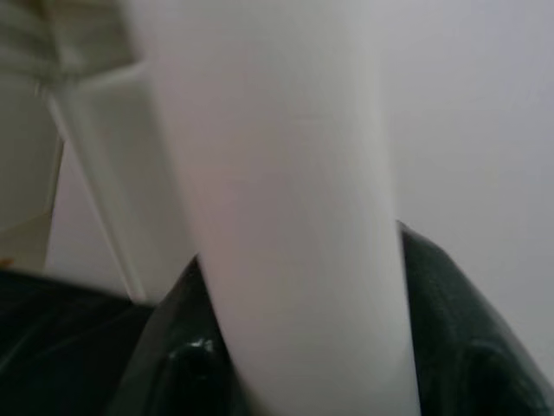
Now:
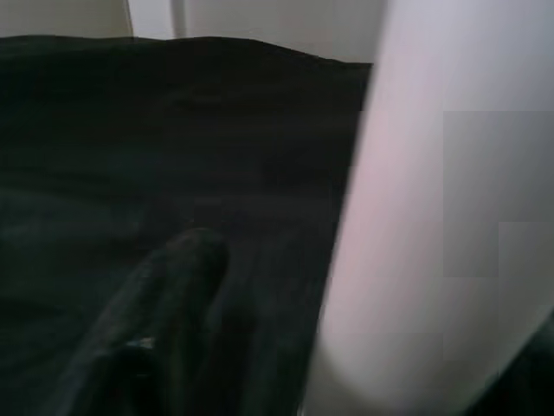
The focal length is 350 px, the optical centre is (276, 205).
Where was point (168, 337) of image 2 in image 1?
on the gripper
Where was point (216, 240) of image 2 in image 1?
on the gripper
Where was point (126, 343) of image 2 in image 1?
on the gripper
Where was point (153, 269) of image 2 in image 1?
on the gripper
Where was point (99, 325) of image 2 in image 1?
on the gripper
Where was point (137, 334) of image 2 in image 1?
on the gripper
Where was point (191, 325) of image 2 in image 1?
on the gripper
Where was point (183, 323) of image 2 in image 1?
on the gripper
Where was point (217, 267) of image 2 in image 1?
on the gripper
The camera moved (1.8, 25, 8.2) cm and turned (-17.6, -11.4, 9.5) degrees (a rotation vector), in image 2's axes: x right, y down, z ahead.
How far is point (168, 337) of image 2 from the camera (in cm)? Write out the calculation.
Match in image 1: it moves with the camera, so can't triangulate
Estimated depth ≈ 6.0 cm
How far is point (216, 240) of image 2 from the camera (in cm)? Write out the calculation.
Match in image 1: it moves with the camera, so can't triangulate
Estimated depth ≈ 8.6 cm
